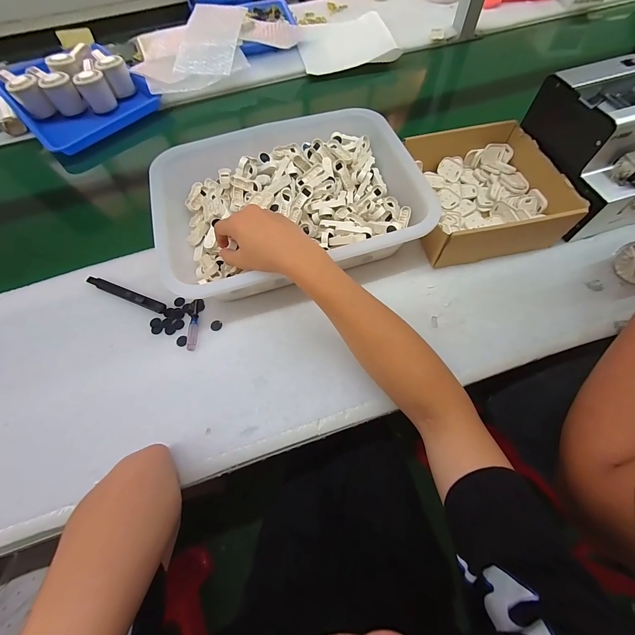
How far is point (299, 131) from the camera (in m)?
0.41
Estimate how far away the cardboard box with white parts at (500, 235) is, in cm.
45.3
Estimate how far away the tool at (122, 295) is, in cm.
42.5
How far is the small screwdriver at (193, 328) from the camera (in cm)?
40.3
